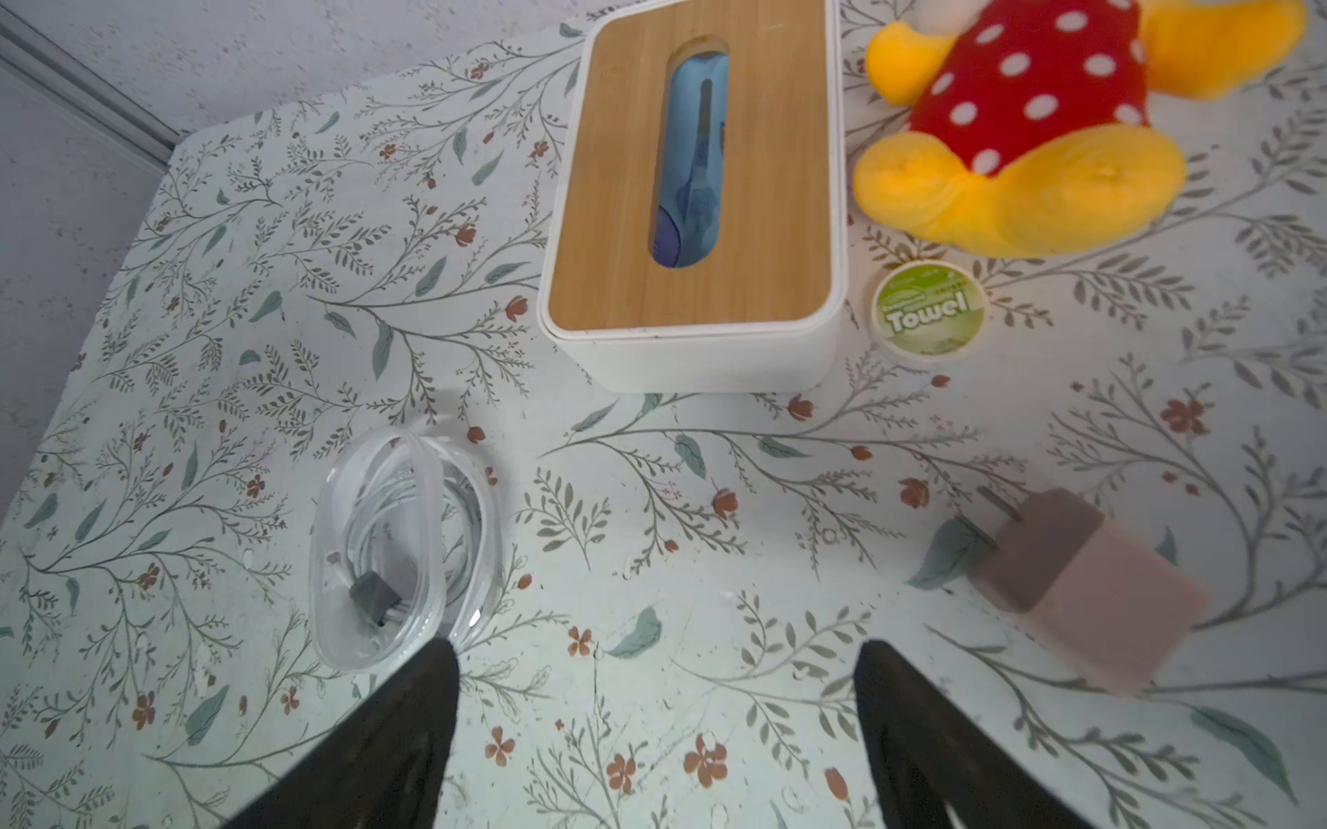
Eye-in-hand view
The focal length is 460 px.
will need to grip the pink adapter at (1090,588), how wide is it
Approximately 4.4 cm
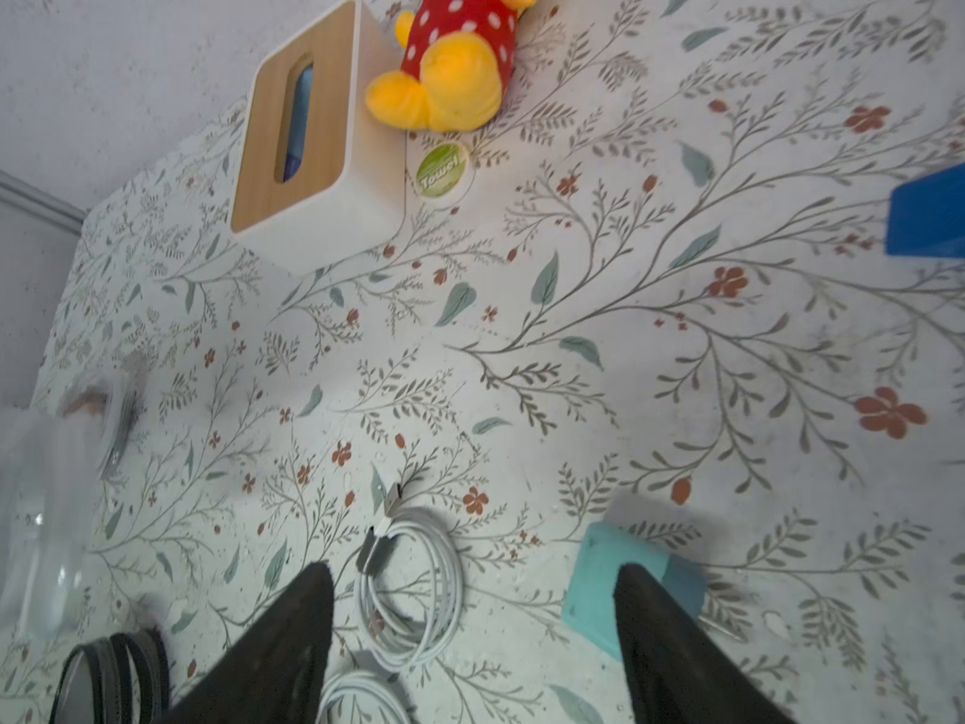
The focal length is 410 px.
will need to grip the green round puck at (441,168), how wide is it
Approximately 4.2 cm
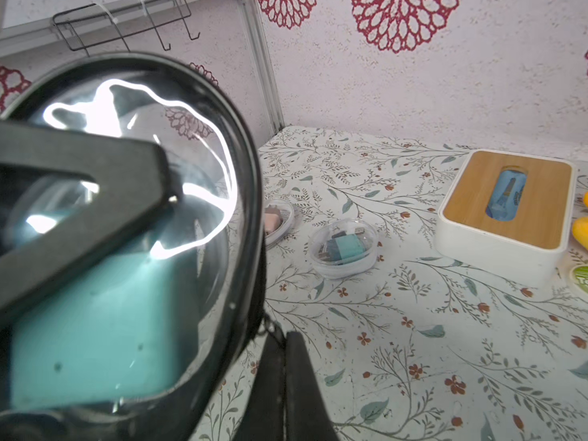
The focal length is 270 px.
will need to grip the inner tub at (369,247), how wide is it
Approximately 10.6 cm
